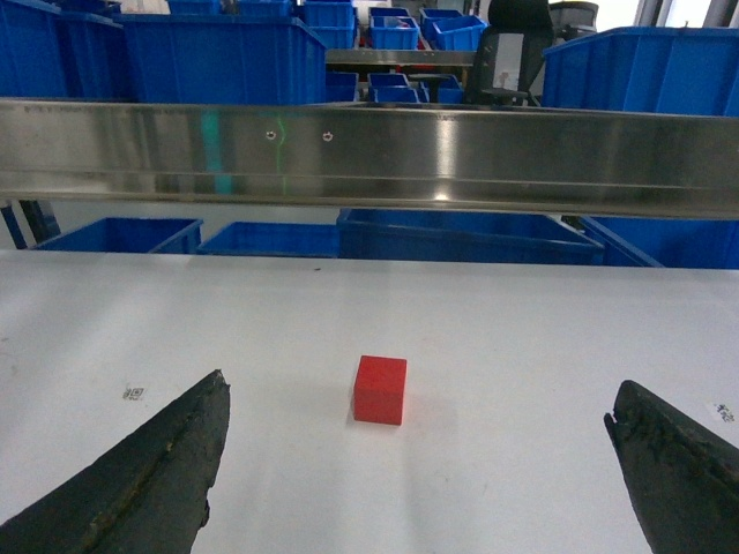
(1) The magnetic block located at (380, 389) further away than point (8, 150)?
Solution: No
